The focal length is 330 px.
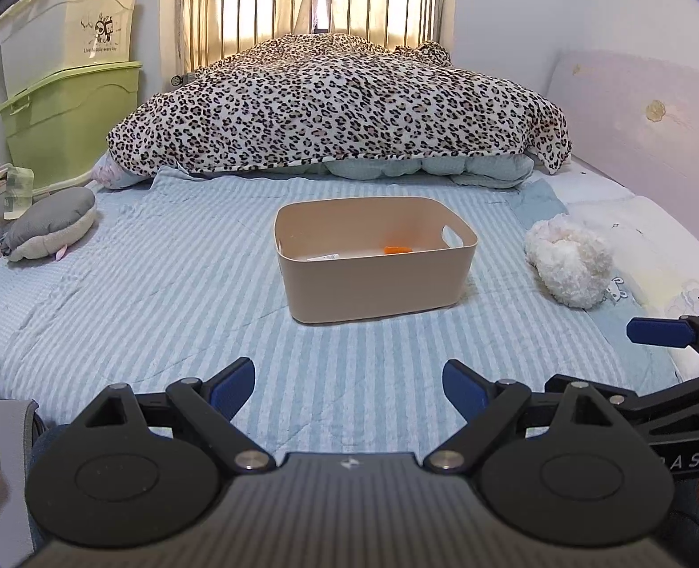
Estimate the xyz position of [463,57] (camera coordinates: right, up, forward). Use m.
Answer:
(0.541, 1.073, 1.232)

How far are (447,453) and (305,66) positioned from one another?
1104mm

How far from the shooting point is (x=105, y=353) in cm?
38.9

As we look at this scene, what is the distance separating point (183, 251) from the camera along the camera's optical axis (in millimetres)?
614

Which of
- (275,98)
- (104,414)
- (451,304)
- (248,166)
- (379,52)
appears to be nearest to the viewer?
(104,414)

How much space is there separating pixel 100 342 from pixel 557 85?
1943 mm

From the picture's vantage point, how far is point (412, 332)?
47.1cm

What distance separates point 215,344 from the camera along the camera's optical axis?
434 mm

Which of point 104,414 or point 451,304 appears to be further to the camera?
point 451,304

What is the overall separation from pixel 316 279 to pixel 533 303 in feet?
1.267

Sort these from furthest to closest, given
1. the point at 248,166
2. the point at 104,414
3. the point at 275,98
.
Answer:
the point at 248,166 > the point at 275,98 > the point at 104,414

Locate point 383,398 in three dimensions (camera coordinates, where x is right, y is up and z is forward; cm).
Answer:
(4.0, -13.8, 38.2)

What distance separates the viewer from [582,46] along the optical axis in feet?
3.341

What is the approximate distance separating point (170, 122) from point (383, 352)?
37.34 inches

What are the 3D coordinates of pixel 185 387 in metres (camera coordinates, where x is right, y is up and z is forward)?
(-0.050, -0.031, 0.088)

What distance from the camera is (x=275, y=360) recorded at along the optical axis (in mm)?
419

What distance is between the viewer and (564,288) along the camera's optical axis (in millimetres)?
497

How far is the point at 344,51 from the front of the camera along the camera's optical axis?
1.315 m

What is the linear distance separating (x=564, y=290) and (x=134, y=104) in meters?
1.841

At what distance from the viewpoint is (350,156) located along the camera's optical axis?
919 millimetres

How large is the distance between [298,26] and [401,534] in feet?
7.726

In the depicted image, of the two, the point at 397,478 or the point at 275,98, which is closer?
the point at 397,478

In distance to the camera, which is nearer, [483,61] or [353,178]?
[353,178]
